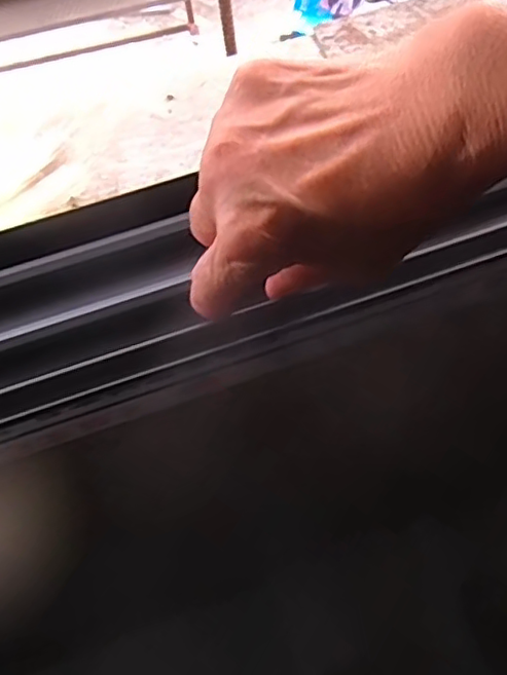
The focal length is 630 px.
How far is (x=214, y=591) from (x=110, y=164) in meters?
1.119

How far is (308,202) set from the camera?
191 millimetres

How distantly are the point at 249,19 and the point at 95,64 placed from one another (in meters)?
0.564

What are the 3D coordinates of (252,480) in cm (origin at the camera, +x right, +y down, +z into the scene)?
(0.0, 30.1, 137.6)

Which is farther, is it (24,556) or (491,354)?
(491,354)

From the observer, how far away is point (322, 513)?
1.384m

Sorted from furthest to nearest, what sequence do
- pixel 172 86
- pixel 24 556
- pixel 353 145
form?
pixel 172 86, pixel 24 556, pixel 353 145

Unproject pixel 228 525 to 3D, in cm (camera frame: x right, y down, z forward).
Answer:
(-4.9, 38.2, 133.8)

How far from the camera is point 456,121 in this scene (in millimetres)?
177

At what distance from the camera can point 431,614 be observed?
1.302m

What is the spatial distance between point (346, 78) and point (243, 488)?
1.242 meters

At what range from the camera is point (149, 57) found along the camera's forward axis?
70.17 inches

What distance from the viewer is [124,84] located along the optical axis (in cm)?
183.6

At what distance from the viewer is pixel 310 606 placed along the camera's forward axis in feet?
4.331

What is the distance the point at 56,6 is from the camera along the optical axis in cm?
84.5

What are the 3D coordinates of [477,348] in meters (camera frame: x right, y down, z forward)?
(0.474, 0.022, 1.309)

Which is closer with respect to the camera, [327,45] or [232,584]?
[327,45]

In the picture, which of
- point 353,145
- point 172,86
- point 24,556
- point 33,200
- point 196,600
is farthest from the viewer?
point 172,86

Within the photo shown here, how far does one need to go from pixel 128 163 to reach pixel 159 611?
3.631ft

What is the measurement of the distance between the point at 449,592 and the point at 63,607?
0.750 metres

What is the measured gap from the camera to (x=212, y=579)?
1.294 metres

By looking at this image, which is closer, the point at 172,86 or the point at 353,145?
the point at 353,145

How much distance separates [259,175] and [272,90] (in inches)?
1.27
